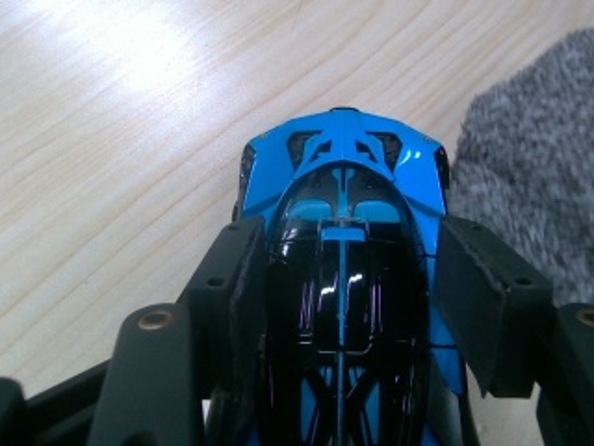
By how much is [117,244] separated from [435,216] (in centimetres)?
11.2

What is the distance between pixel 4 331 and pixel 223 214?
0.082m

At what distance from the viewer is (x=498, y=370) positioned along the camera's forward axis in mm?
68

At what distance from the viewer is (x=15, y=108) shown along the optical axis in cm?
18.7

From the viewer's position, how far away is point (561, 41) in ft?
0.579

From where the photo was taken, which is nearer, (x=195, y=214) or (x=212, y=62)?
(x=195, y=214)

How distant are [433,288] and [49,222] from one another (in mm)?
142

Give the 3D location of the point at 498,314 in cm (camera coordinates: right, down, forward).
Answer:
(3.4, 1.6, 6.7)

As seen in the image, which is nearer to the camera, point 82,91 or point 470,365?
point 470,365

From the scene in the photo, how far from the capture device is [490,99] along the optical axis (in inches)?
6.44

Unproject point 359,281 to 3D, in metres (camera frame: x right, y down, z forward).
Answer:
(0.013, 0.012, 0.086)

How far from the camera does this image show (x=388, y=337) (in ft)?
0.269

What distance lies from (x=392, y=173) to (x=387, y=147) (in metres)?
0.013

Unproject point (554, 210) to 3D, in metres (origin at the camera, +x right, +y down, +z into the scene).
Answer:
(0.087, -0.004, 0.132)

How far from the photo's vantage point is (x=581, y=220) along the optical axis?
12.8cm

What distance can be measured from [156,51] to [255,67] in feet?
0.168

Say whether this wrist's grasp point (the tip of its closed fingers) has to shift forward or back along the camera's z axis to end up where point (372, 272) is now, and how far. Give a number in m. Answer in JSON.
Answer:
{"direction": "back", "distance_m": 0.026}

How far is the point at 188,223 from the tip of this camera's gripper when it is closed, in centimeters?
6.7

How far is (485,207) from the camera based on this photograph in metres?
0.137

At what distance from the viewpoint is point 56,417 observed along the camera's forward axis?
0.201ft

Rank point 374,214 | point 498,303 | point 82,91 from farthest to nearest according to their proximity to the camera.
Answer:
point 82,91 → point 374,214 → point 498,303

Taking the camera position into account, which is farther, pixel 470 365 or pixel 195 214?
pixel 195 214

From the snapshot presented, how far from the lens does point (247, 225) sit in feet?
0.309

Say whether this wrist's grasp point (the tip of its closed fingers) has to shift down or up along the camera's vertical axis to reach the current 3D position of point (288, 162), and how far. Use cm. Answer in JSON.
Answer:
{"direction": "up", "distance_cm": 2.5}

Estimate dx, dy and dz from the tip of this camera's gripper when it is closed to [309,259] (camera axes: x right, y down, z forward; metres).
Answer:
(-0.012, 0.001, -0.023)

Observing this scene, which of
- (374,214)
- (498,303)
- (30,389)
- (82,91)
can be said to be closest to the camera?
(498,303)

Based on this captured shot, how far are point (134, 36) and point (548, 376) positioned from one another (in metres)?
0.221
